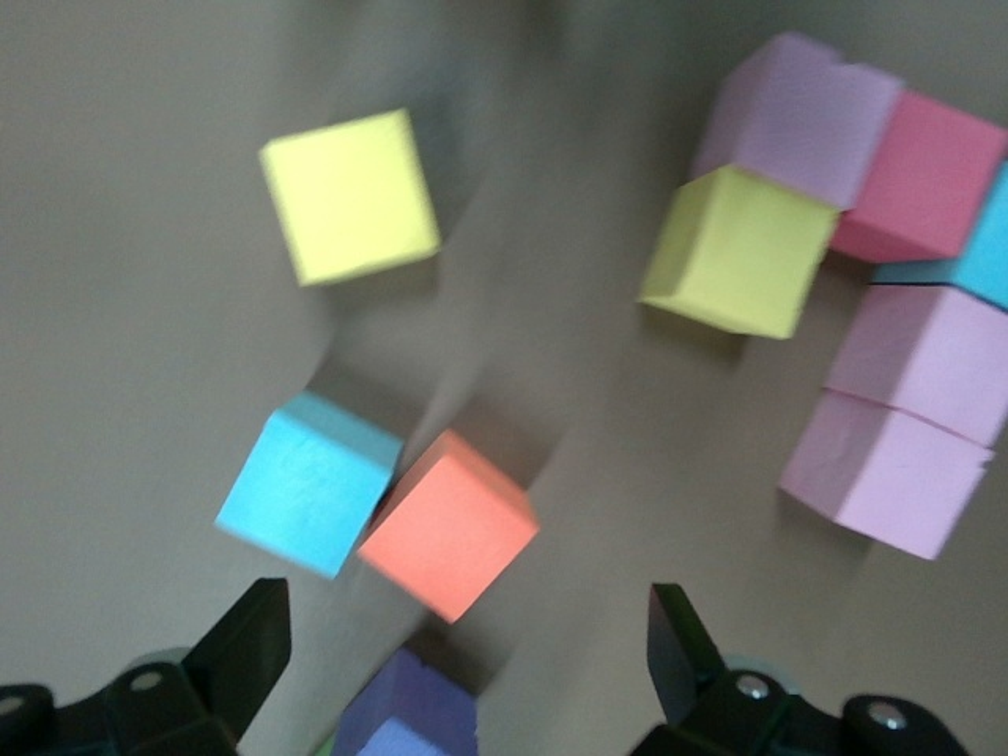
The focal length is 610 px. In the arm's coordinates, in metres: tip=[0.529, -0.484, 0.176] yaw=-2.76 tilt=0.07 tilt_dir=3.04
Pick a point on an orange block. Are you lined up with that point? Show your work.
Orange block: pixel (449, 525)
Where the gripper would land: (470, 485)
Error right in the image ≈ -0.010 m
Error up in the image ≈ -0.020 m
Image right, in the arm's axes = (cos(yaw), sin(yaw)) = (cos(-2.76), sin(-2.76)) = (-0.928, -0.372)
Image up, in the arm's axes = (-sin(yaw), cos(yaw)) = (0.372, -0.928)
Move = error right × image right + error up × image up = -0.010 × (-0.928, -0.372) + (-0.020) × (0.372, -0.928) = (0.002, 0.022) m
New position = tip + move = (0.529, -0.484) + (0.002, 0.022) = (0.531, -0.462) m
Distance to move = √(0.002² + 0.022²) = 0.022 m
Lined up (within 0.02 m)? 0.022 ≥ 0.02, so no
